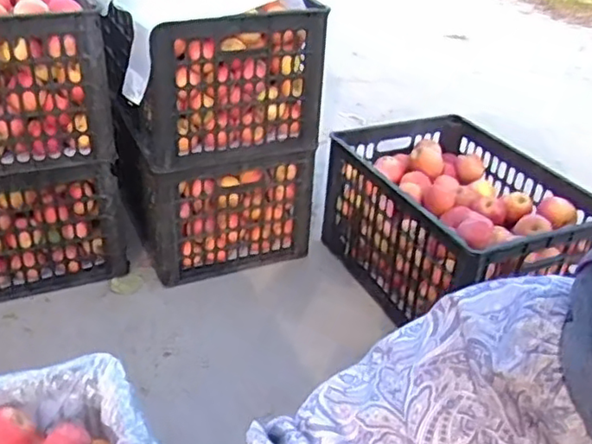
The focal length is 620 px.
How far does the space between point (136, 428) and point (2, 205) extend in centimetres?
67.6

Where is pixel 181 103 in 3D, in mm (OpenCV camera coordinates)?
(-206, -214, 1121)

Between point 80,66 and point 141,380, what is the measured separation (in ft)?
1.814

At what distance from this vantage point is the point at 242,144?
122.0cm

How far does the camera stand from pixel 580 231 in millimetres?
1065

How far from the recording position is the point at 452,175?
1.371 m

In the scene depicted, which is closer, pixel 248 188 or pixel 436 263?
pixel 436 263

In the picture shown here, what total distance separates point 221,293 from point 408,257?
0.403 m

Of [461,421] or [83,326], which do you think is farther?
[83,326]

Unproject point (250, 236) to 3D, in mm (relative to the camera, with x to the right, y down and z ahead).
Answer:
(-99, 31, 1347)

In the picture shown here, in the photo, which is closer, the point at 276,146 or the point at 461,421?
the point at 461,421

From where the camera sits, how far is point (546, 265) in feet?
3.526

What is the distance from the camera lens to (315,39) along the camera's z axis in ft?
3.848

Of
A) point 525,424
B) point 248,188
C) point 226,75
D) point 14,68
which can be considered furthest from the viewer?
point 248,188

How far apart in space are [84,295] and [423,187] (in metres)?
0.724

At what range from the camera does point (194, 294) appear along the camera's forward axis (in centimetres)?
128.1

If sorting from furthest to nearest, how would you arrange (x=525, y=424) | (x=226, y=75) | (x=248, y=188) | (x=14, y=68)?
(x=248, y=188) → (x=226, y=75) → (x=14, y=68) → (x=525, y=424)

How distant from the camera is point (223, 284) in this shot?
1.330 metres

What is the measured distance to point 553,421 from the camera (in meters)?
0.330

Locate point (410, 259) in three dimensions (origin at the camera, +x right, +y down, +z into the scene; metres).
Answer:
(0.213, 0.070, 1.160)

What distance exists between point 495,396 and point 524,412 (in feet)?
0.064

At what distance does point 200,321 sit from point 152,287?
132mm

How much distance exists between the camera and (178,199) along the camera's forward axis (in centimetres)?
122.6
